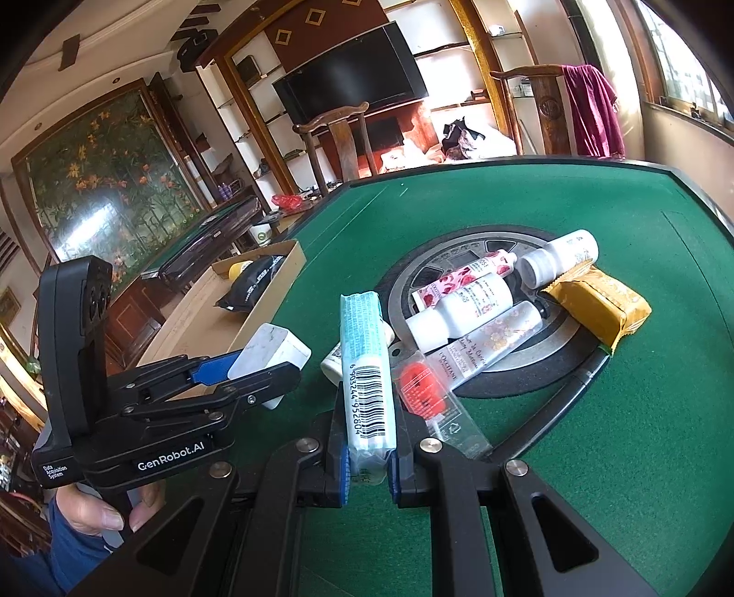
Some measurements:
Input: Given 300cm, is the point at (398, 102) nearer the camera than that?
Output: yes
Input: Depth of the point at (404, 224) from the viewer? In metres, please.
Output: about 0.392m
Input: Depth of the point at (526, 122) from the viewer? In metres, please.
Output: about 1.322m
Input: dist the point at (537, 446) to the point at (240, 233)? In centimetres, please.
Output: about 190.5cm
